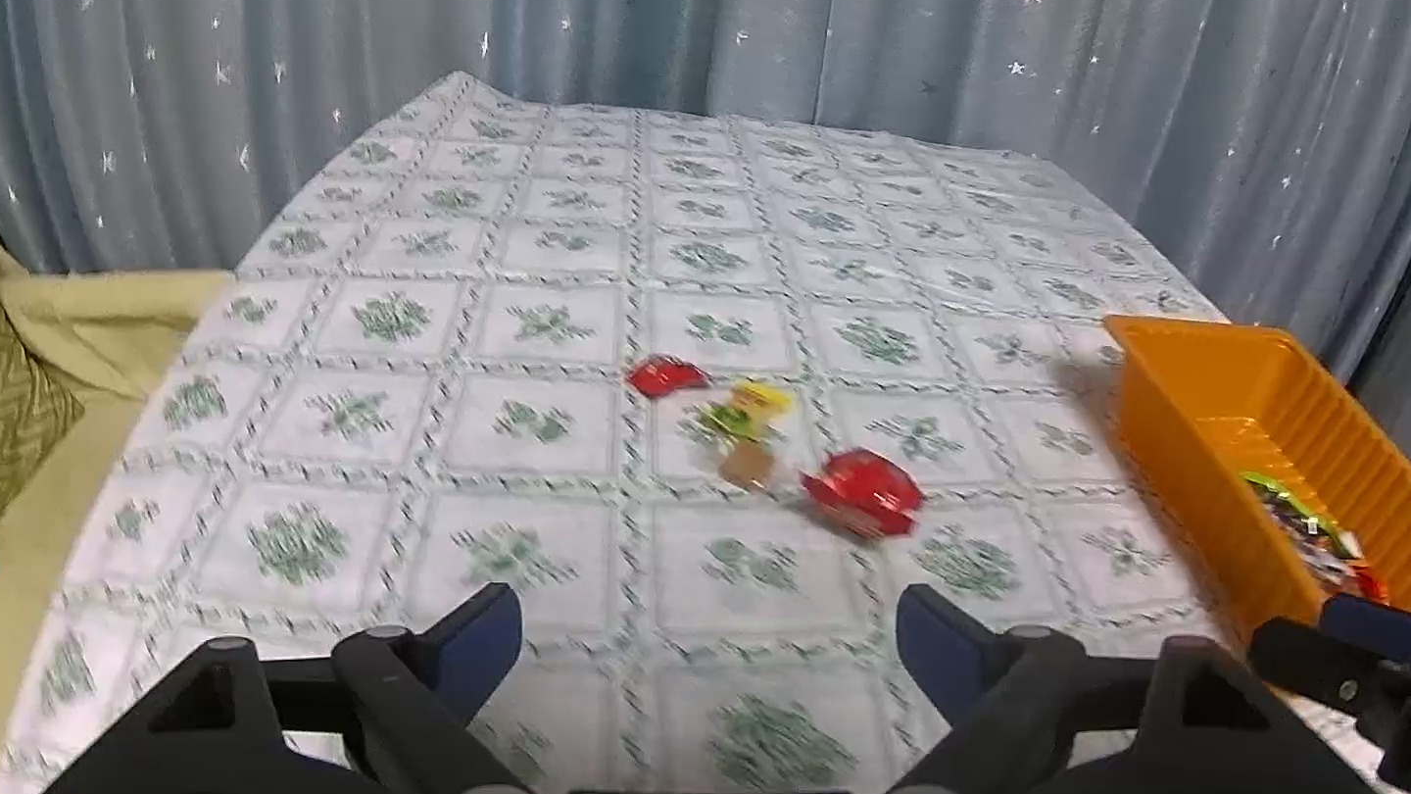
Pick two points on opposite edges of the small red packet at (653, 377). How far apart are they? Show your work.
True size ≈ 3.8 cm
Edges: (627, 384), (697, 367)
Size in pixels = √((697 − 627)² + (384 − 367)²) = 72 px
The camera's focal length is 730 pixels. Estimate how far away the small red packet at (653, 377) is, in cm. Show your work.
Depth = focal length × true size / size in pixels = 730 × 3.8 / 72 = 38.5 cm
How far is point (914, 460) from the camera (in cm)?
36.9
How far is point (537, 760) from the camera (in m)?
0.227
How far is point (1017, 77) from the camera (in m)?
0.783
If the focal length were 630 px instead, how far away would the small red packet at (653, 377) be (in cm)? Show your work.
Depth = focal length × true size / size in pixels = 630 × 3.8 / 72 = 33.2 cm
